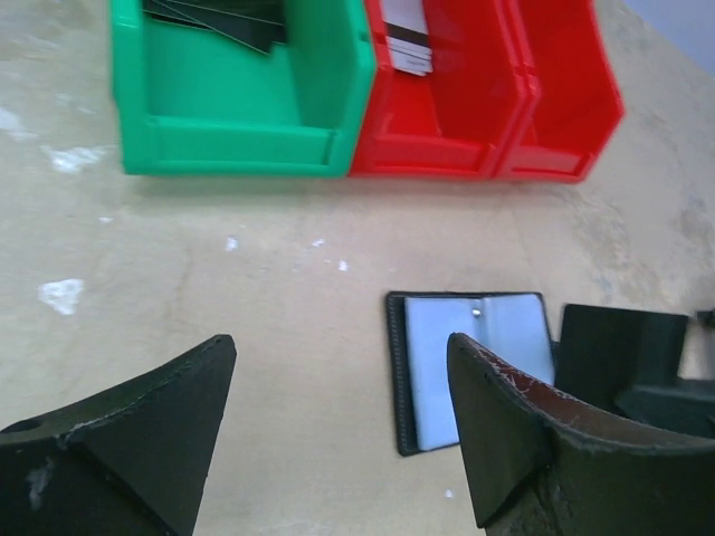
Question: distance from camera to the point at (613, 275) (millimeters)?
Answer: 429 millimeters

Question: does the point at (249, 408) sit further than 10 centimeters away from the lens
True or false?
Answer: true

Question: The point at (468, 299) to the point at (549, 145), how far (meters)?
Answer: 0.183 meters

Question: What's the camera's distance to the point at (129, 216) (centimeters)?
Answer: 22.5 centimeters

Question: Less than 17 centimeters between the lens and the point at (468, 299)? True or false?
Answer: false

